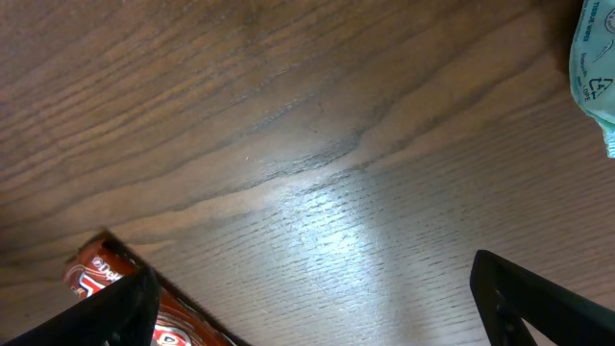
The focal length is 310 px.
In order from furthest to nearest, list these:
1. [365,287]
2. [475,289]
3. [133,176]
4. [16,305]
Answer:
1. [16,305]
2. [365,287]
3. [133,176]
4. [475,289]

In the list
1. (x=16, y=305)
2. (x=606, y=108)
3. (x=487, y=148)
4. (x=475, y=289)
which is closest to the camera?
(x=475, y=289)

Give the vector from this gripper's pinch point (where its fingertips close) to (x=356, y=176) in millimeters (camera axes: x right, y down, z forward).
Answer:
(30, -32, 88)

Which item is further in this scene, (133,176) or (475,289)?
(133,176)

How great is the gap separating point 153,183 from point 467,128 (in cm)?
18.7

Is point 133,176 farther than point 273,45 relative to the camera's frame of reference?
Yes

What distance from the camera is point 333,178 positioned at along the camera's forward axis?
0.605 ft

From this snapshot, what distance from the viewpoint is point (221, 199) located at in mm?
196

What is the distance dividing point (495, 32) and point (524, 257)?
141 millimetres

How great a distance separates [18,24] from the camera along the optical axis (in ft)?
0.527

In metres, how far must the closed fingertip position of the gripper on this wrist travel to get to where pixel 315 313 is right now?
0.154

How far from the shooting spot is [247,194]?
193 mm

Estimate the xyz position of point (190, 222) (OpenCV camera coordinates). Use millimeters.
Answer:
(-75, 33, 205)

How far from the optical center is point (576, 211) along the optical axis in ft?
0.600

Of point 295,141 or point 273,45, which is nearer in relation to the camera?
point 273,45

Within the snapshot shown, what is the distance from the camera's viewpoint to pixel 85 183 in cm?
19.8

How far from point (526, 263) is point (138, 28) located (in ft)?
0.877

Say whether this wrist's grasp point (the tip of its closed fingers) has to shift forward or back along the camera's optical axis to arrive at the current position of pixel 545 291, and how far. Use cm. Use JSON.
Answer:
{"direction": "back", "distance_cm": 2.7}

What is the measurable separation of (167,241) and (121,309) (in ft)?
0.474

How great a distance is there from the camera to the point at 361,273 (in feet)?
0.697

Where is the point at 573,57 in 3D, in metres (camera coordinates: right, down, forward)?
(0.126, -0.054, 0.145)

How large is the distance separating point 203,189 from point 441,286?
0.564 ft

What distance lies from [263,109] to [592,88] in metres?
0.155

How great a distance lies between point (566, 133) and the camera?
16.5 centimetres

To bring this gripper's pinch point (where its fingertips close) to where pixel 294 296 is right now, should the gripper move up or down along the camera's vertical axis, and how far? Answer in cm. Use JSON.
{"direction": "down", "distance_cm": 5.6}

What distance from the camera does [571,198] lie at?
0.180 m

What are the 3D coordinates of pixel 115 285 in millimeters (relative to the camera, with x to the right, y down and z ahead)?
(-47, 29, 77)
